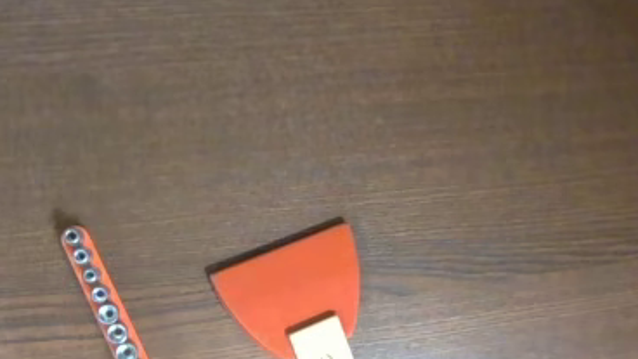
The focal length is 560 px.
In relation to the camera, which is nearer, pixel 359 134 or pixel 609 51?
pixel 359 134

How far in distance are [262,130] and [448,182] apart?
5.40 inches

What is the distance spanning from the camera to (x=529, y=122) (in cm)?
43.3

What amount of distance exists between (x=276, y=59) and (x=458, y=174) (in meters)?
0.15

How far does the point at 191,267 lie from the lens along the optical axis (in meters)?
0.35

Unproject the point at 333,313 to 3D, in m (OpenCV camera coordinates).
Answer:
(0.009, 0.088, 0.367)

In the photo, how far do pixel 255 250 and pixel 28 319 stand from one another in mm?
146

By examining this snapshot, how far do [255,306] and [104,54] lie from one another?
19.0cm

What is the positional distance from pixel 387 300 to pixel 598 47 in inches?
10.30

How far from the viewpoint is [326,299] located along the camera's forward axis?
367mm

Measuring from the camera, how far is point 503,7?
44.2 centimetres

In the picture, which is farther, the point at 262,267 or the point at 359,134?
the point at 359,134

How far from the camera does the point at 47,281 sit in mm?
331

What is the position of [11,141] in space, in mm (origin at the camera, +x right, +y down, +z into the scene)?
(-191, -24, 338)

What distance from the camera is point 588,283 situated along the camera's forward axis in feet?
1.40

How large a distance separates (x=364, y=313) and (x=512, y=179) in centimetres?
14.8

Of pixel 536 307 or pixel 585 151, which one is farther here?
pixel 585 151

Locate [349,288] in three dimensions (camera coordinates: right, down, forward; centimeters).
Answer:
(2.0, 7.3, 37.2)

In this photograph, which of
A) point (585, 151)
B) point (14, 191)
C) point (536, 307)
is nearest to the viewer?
point (14, 191)

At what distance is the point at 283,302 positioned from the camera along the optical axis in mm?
360

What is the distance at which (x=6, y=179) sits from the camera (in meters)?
0.33

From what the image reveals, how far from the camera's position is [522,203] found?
0.42 metres

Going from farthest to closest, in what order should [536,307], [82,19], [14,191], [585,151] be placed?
1. [585,151]
2. [536,307]
3. [82,19]
4. [14,191]
